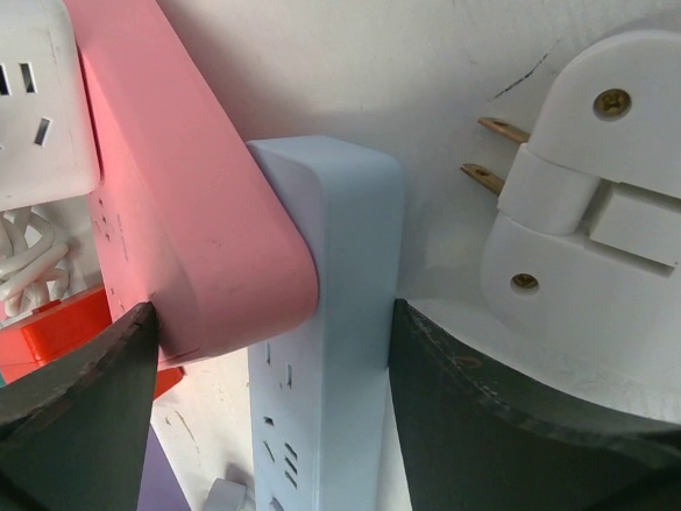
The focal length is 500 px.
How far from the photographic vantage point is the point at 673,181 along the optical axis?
9.7 cm

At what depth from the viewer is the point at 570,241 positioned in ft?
0.358

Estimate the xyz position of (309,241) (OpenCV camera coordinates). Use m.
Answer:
(-0.008, -0.003, 0.119)

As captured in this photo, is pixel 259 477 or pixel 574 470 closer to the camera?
pixel 574 470

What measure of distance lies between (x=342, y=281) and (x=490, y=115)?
5.4 centimetres

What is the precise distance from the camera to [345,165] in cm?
11.5

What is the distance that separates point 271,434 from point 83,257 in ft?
0.527

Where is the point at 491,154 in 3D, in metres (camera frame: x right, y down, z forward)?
(0.037, -0.025, 0.129)

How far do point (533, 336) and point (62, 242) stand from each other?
0.245 metres

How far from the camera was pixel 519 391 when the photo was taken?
0.087 metres

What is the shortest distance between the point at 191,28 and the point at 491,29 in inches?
3.89

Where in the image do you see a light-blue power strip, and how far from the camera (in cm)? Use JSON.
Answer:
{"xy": [328, 319], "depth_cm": 12.5}

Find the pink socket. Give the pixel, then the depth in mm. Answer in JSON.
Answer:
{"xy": [184, 178], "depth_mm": 120}

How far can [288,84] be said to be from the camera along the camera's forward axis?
0.501ft

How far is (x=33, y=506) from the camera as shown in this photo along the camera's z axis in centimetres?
6.3

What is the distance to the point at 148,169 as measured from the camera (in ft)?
0.389

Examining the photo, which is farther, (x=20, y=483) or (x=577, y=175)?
(x=577, y=175)

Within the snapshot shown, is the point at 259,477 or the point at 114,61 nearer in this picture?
the point at 114,61

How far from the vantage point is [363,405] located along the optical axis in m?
0.147

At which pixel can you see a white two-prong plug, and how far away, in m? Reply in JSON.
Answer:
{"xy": [625, 201], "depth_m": 0.101}
